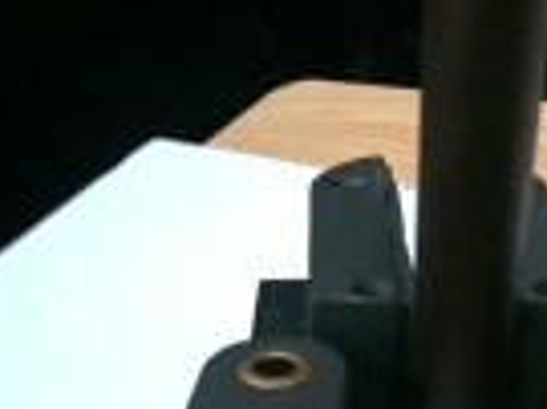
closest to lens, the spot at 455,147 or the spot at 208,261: the spot at 455,147
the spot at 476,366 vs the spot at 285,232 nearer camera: the spot at 476,366
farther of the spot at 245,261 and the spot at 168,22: the spot at 168,22
